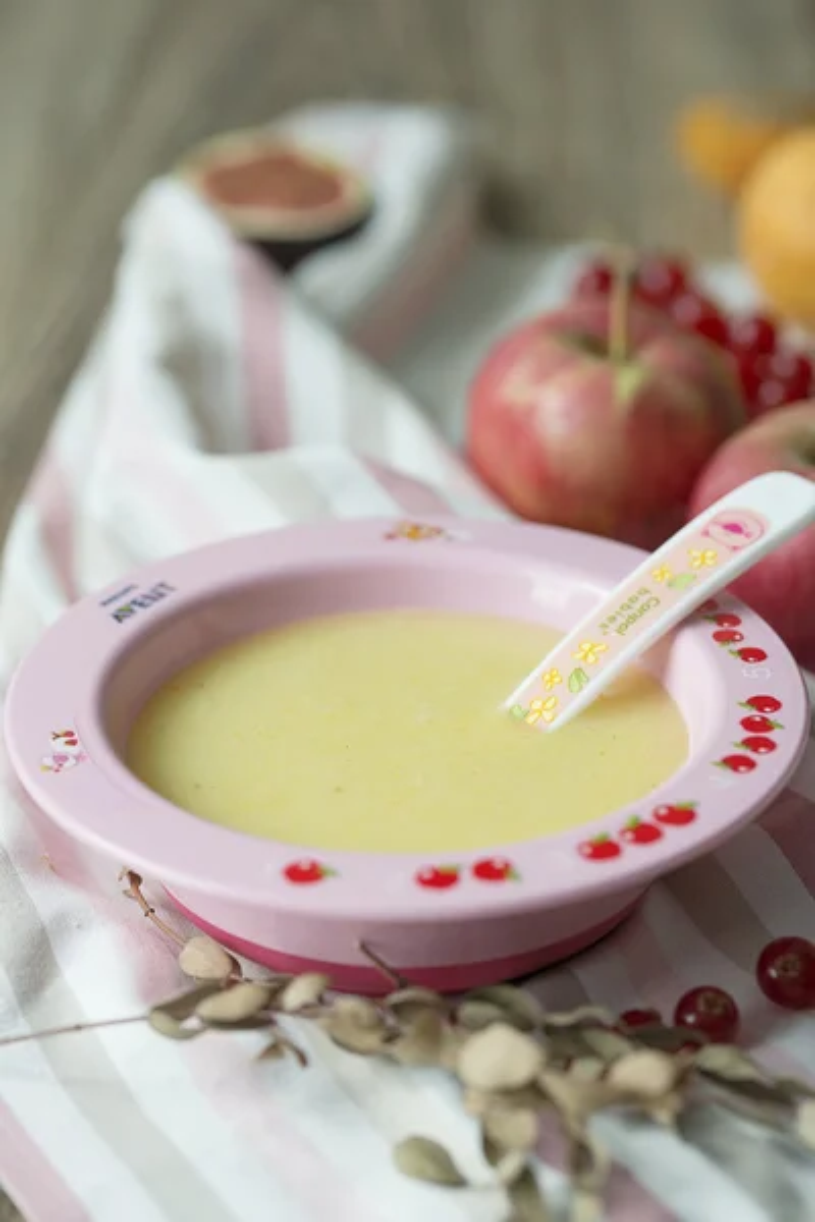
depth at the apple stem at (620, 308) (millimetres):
696
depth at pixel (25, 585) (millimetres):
661
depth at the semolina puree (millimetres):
550
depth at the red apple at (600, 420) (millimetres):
691
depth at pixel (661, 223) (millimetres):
963
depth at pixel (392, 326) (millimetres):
844
